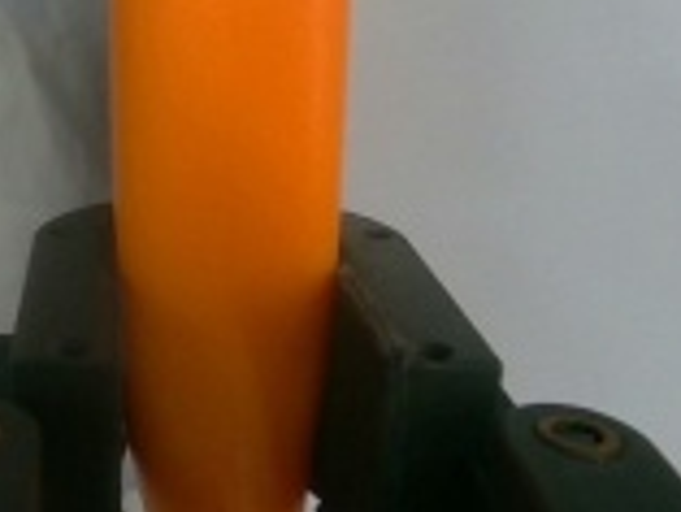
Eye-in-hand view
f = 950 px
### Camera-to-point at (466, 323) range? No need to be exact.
9 centimeters

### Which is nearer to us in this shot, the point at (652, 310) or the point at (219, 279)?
the point at (219, 279)

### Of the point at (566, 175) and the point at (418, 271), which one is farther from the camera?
the point at (566, 175)

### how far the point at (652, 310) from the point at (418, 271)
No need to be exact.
11 centimeters

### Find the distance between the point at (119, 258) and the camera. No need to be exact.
9 centimeters

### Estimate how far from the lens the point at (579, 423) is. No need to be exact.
8 centimeters

